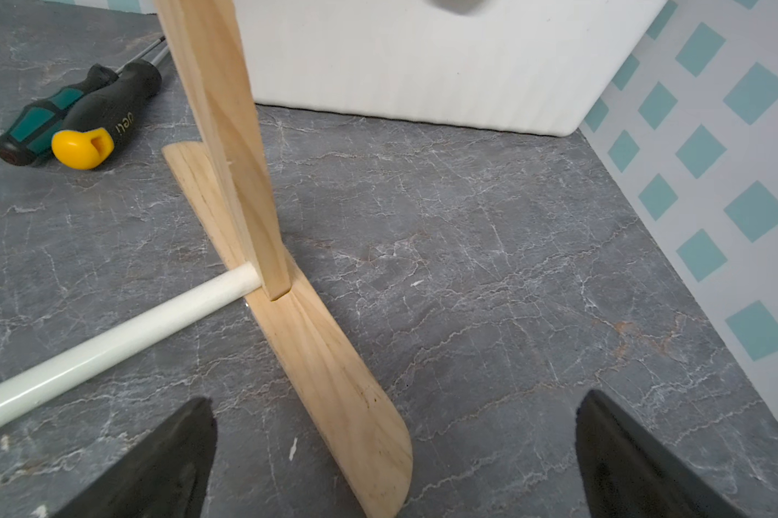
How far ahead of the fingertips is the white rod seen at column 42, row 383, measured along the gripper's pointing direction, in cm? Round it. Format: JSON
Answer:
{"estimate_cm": 4}
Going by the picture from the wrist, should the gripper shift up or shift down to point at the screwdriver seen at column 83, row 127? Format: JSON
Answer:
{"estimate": "up"}
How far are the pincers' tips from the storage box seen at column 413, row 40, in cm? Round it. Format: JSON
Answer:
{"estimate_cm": 24}
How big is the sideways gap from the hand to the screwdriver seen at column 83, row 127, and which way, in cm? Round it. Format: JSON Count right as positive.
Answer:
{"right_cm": -18}
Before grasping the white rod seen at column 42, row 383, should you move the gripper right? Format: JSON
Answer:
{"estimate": false}
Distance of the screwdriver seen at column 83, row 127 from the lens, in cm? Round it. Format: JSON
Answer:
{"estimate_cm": 21}
